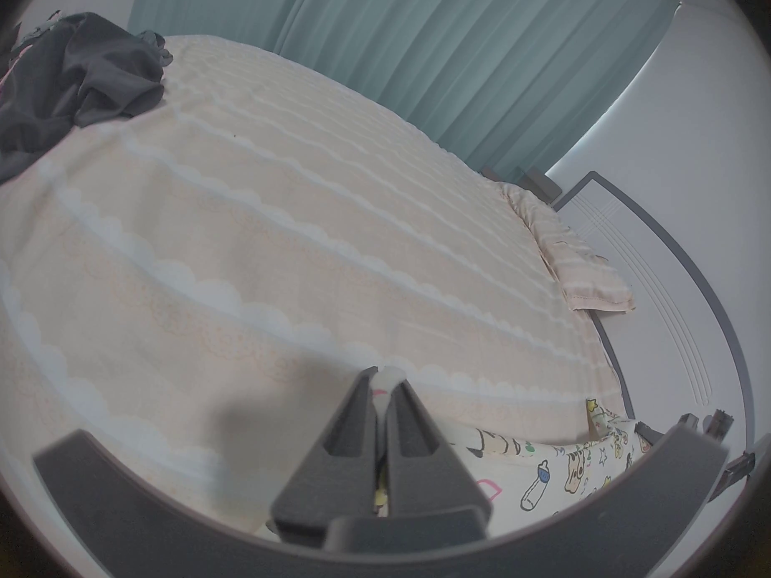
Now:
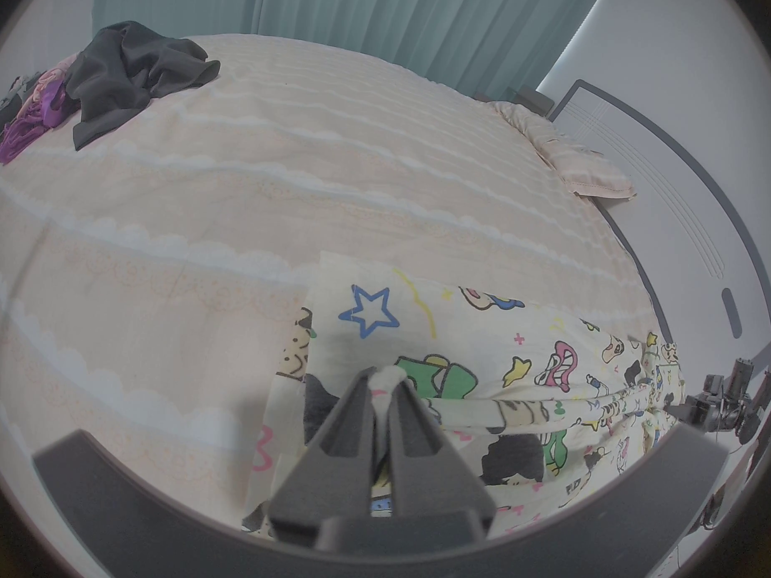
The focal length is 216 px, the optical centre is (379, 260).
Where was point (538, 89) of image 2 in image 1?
[548, 174]
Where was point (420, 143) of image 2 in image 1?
[399, 288]
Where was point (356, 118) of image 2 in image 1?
[301, 230]
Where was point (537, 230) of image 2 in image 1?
[531, 431]
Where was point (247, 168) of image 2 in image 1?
[69, 373]
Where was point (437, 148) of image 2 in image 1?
[425, 293]
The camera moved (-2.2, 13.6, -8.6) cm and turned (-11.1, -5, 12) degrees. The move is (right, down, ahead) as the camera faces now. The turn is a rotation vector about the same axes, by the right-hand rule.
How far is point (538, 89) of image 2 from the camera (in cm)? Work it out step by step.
Match in image 1: (548, 174)
Lens distortion: too large to triangulate
Depth by eye ~ 96.0 cm
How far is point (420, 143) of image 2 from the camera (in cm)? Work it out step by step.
Match in image 1: (399, 288)
Lens distortion: too large to triangulate
Depth by eye ~ 25.8 cm
